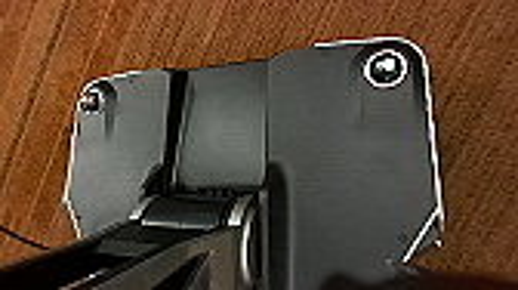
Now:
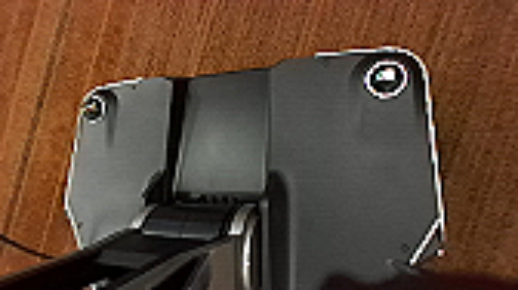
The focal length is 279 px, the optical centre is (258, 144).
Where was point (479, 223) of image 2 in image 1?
[472, 219]
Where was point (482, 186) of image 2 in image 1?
[483, 183]
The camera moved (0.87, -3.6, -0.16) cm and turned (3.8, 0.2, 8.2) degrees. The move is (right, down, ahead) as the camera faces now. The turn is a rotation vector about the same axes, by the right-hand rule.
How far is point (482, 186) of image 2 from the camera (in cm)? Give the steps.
Same point in image 1: (483, 183)
Lens distortion: small
Without the rotation = (483, 183) rotated by (-3.8, -0.2, -8.2) degrees = (488, 169)
Disparity in y = 169 - 186 = -17 px
Pixels from centre = 169 - 144 = 25 px
Depth = (focal length · move down - pixels from centre · move ahead) / disparity = (279 · (-3.6) - 25 · (-0.16)) / (-17) = (-1004.4 - (-4)) / (-17) = -1000.4 / (-17) = 58.8 cm
